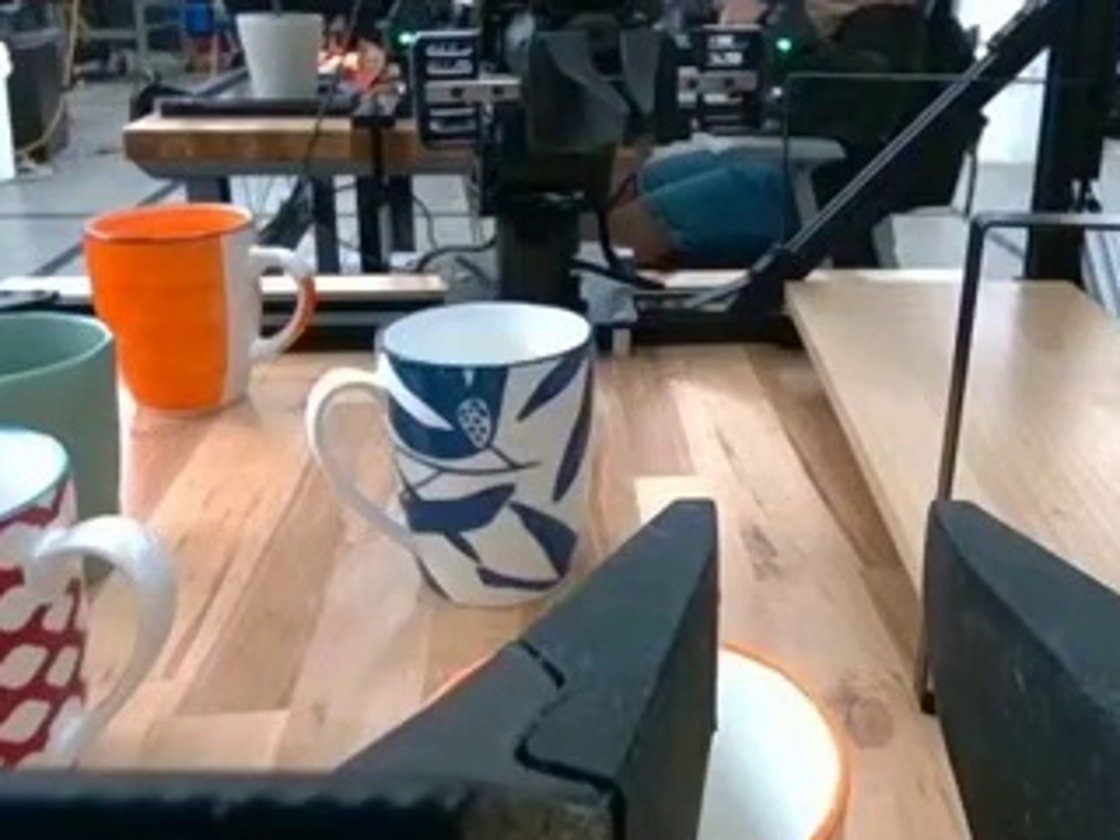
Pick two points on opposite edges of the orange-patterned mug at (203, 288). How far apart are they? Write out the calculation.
Physical span ~ 11.6 cm
Opposite edges: (188, 205), (225, 405)
Apparent span = sqrt((225 - 188)**2 + (405 - 205)**2) = 203 px
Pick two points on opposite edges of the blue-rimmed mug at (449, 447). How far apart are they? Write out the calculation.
Physical span ~ 11.7 cm
Opposite edges: (449, 306), (449, 596)
Apparent span = 596 - 306 = 290 px
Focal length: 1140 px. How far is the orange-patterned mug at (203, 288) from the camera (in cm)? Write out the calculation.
Depth = focal length * physical span / apparent span = 1140 * 11.6 / 203 = 65.1 cm
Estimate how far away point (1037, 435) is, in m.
0.524
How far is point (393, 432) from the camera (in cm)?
43.6
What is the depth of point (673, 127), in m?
0.587
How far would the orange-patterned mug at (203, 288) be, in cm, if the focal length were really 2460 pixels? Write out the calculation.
Depth = focal length * physical span / apparent span = 2460 * 11.6 / 203 = 140.6 cm
